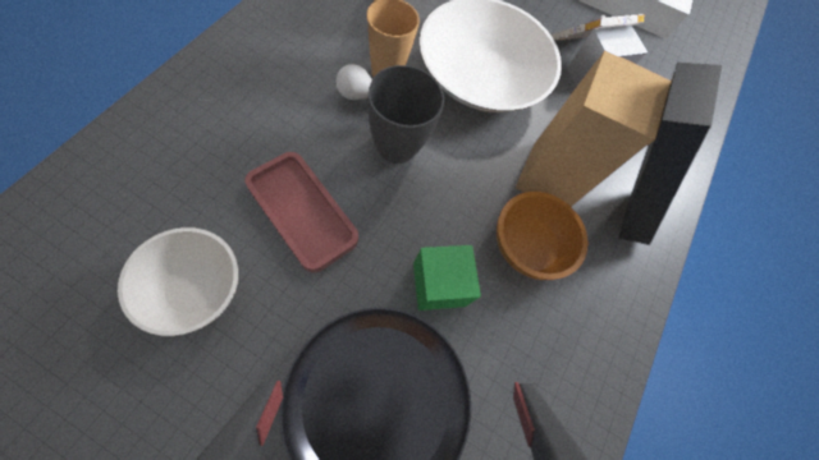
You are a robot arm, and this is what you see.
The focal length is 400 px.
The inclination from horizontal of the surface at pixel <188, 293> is 0 degrees.
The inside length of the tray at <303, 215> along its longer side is 105 mm.
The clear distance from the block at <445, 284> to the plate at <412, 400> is 9 mm.
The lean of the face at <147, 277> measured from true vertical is 35 degrees.
